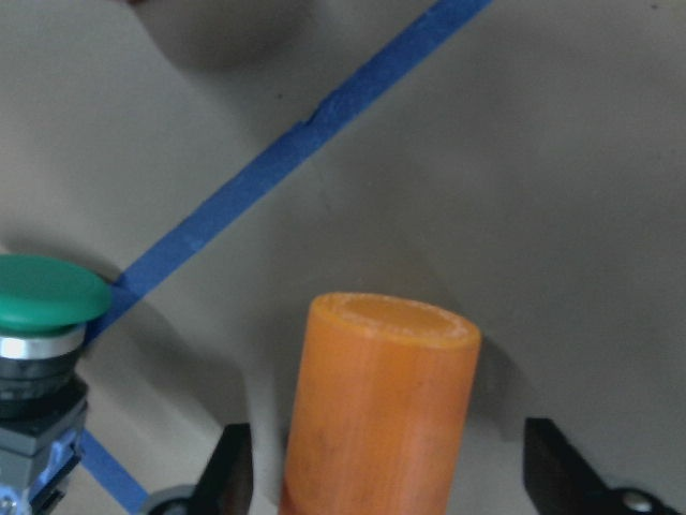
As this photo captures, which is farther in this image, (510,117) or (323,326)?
(510,117)

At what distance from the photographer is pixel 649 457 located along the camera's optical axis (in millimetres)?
163

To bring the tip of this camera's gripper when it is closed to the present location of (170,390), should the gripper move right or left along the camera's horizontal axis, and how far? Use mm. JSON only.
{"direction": "left", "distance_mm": 68}

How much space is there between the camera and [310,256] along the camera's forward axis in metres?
0.15

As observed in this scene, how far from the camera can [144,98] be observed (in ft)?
0.48

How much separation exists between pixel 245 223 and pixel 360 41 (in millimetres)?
63

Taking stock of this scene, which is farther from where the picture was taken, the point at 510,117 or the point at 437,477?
the point at 510,117

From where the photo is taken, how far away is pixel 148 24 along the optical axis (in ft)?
0.47

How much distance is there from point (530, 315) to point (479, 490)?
0.06m

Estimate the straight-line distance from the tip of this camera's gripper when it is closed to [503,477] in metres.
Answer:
0.04

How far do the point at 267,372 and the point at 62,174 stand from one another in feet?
0.28

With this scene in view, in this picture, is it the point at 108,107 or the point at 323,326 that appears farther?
the point at 108,107

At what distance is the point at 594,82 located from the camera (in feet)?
0.48

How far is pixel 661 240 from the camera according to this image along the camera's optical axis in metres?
0.15

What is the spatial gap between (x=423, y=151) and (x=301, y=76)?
4.2 cm

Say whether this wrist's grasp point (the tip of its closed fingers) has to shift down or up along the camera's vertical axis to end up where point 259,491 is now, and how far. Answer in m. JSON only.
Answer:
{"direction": "down", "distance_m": 0.019}

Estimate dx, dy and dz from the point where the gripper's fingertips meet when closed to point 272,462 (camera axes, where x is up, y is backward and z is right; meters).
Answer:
(-0.009, -0.001, -0.036)

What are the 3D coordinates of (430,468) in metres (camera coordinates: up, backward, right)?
(-0.050, -0.119, 0.020)

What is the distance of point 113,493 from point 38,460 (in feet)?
0.13

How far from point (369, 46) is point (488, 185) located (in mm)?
54

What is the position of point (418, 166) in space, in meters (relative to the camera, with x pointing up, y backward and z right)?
(0.028, -0.150, 0.022)

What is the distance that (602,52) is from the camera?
0.15 metres

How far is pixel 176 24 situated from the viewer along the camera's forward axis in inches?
5.64

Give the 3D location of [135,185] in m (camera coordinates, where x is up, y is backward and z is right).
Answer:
(0.022, -0.149, -0.063)

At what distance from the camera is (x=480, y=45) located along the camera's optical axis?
0.14 metres
